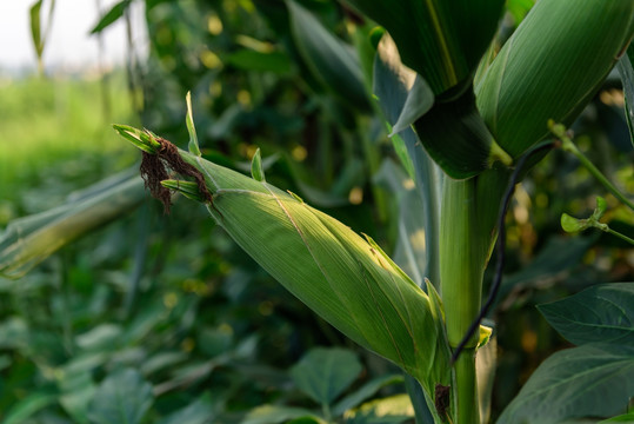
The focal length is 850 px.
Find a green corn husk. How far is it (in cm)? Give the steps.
Pixel: (327, 267)
Edges: (115, 126), (449, 369)
Span in the image = sqrt((449 - 115)^2 + (369 - 126)^2) = 413 px
Physical span ≈ 26.2 cm
Distance = focal length * physical span / span in the image = 850 * 26.2 / 413 = 53.9 cm
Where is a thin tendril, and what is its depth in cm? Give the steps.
Pixel: (499, 247)
Edges: (452, 363), (532, 148)
Span in the image = sqrt((532 - 452)^2 + (363 - 148)^2) = 229 px
Physical span ≈ 13.1 cm
Distance = focal length * physical span / span in the image = 850 * 13.1 / 229 = 48.6 cm
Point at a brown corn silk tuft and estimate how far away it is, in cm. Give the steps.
Pixel: (160, 172)
Edges: (142, 153), (212, 204)
Span in the image = sqrt((212 - 142)^2 + (204 - 153)^2) = 87 px
Physical span ≈ 5.5 cm
Distance = focal length * physical span / span in the image = 850 * 5.5 / 87 = 53.7 cm
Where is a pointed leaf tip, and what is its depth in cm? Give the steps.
Pixel: (191, 127)
Edges: (187, 92), (195, 154)
Span in the image = sqrt((195 - 187)^2 + (154 - 92)^2) = 63 px
Physical span ≈ 4.1 cm
Distance = focal length * physical span / span in the image = 850 * 4.1 / 63 = 55.3 cm
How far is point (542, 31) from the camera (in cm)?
48.8
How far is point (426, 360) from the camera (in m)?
0.556
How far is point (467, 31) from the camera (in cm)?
48.0
